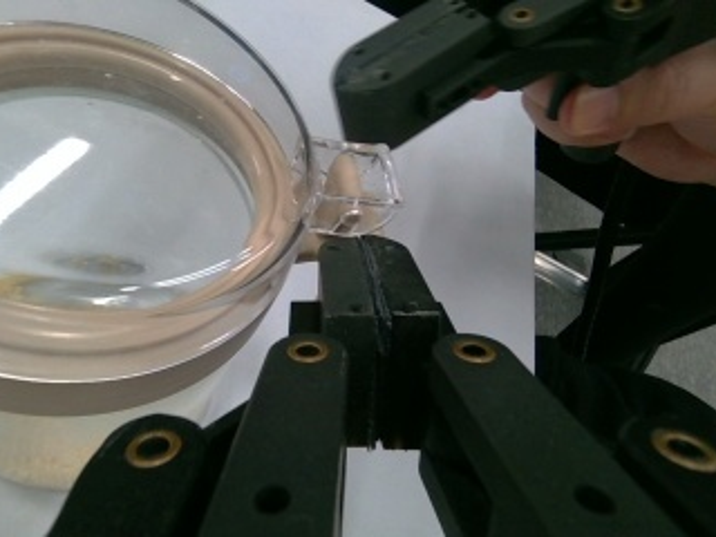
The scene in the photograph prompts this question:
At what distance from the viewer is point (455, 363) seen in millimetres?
71

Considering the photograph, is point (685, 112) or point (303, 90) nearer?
point (685, 112)

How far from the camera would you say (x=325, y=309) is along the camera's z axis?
80mm

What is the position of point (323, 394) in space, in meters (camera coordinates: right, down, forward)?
(-0.005, 0.016, 0.063)

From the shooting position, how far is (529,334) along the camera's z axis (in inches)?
9.80

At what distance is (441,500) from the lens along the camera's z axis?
7.5 centimetres

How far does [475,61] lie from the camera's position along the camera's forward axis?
12.3cm

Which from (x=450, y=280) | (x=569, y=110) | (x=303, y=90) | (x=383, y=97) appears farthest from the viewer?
(x=303, y=90)

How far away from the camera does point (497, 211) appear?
0.290 m

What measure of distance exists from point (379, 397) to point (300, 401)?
0.076 ft

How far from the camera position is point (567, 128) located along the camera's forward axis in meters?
0.163

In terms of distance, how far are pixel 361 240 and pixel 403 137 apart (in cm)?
3.6

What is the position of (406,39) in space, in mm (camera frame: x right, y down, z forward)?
(12, -56, 120)

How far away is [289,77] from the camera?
0.273m

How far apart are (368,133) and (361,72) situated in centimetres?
1.5

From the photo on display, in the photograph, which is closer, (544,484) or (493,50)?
(544,484)

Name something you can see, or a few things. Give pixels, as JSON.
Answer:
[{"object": "clear lid", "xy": [61, 177]}]
